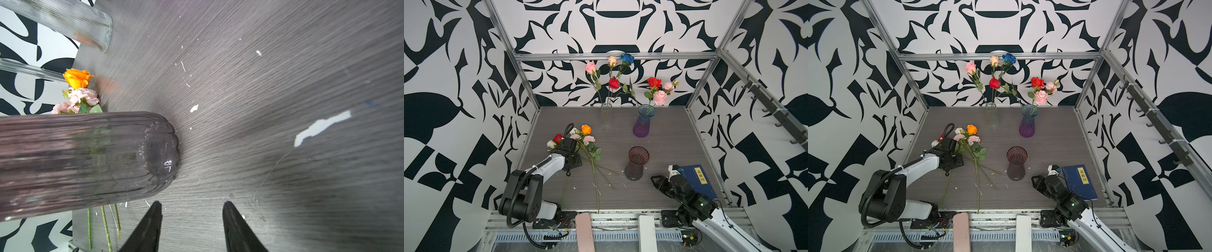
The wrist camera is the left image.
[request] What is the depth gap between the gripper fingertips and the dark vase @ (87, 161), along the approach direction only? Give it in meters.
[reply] Approximately 0.04 m.
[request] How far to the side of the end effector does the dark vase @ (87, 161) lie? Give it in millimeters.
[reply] Left 92 mm.
